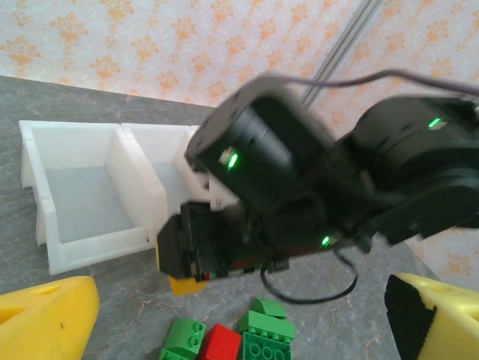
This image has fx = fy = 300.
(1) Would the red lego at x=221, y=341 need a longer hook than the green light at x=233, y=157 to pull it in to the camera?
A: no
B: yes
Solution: B
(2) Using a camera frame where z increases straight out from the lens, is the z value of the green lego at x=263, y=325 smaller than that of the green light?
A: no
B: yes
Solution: A
